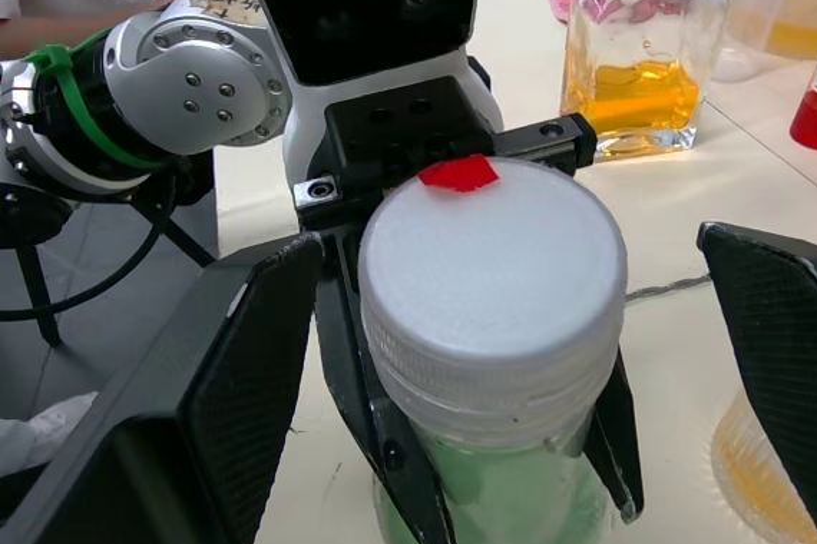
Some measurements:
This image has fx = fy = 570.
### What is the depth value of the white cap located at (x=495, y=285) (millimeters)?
The camera is 84 mm from the white cap located at (x=495, y=285).

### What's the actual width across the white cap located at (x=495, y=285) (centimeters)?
About 4.1 cm across.

